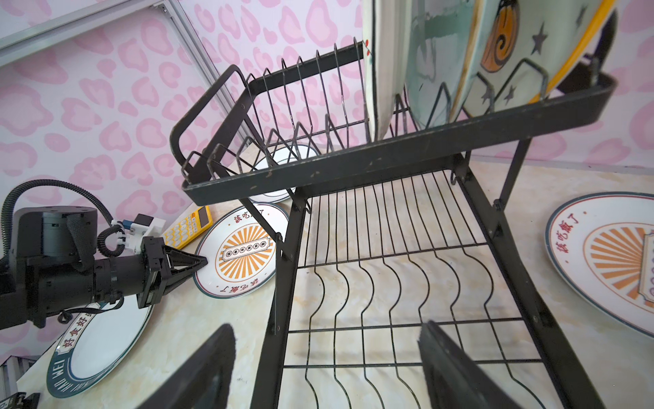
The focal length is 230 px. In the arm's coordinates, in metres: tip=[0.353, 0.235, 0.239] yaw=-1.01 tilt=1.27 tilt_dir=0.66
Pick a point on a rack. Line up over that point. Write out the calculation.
Rack: at (389, 225)
Going straight down, the gripper lands at: (386, 403)
Gap right in the image ≈ 0.047 m
Gap up in the image ≈ 0.212 m
Image right, in the arm's axes = (cos(yaw), sin(yaw)) = (cos(-1.01), sin(-1.01)) = (0.532, -0.847)
Image up, in the arm's axes = (-sin(yaw), cos(yaw)) = (0.847, 0.532)
Move = gap right × image right + gap up × image up = 0.047 × (0.532, -0.847) + 0.212 × (0.847, 0.532) = (0.205, 0.073) m
Target = tip + move = (0.353, 0.235) + (0.205, 0.073) = (0.558, 0.308) m
Length of the move = √(0.205² + 0.073²) = 0.218 m
Lined up to begin with (within 0.02 m)? 0.218 ≥ 0.02, so no
